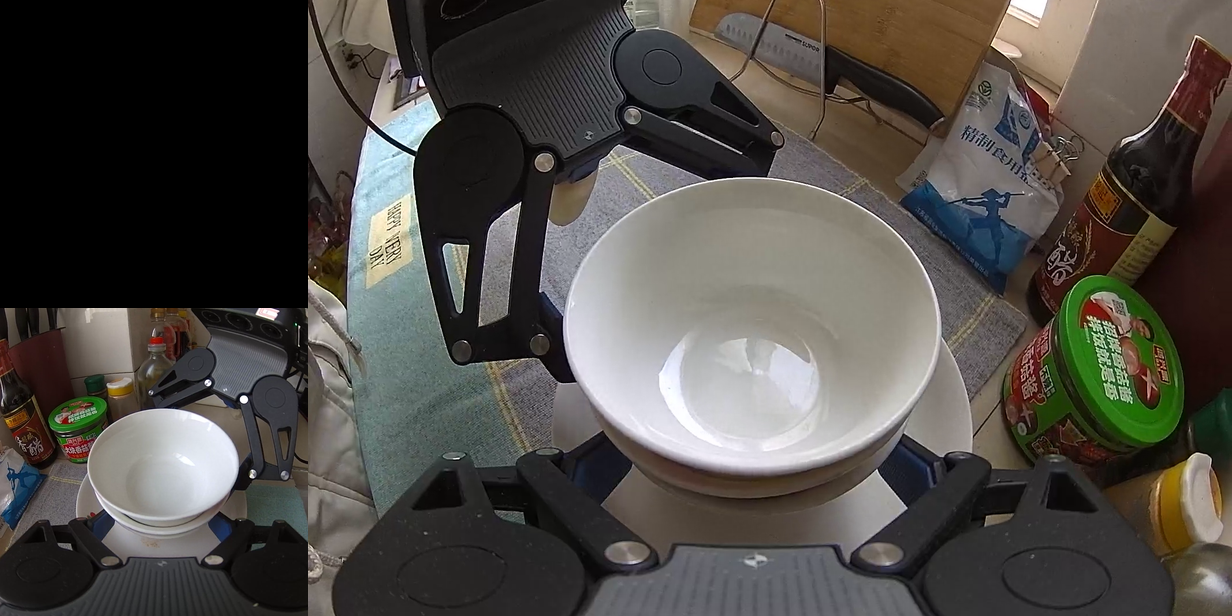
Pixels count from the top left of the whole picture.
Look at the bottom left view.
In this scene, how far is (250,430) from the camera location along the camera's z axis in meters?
0.130

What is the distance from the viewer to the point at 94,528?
0.102 meters

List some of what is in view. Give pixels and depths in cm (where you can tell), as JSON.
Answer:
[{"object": "blue-and-white salt bag", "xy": [0, 483]}, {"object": "green-lidded jar", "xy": [78, 431], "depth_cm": 24.9}, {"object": "white plate", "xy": [164, 542]}]

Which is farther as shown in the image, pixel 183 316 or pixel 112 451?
pixel 183 316

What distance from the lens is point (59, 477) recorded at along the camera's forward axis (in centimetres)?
26.9

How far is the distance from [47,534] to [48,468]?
10.37 inches

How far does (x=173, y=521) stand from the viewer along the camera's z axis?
93 millimetres

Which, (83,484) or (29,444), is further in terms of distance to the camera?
(29,444)

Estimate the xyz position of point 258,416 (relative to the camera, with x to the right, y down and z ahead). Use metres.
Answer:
(0.088, -0.040, 0.129)

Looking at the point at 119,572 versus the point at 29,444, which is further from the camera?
the point at 29,444

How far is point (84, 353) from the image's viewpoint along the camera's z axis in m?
0.298

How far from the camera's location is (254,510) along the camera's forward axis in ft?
0.670

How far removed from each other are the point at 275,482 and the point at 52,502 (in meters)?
0.351

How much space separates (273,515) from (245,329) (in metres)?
0.224

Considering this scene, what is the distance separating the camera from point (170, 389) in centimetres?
18.7

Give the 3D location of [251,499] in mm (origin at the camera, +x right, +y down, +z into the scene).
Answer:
(136, 53, 217)

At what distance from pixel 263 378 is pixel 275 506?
0.179m

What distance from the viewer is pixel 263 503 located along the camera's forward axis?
210 mm
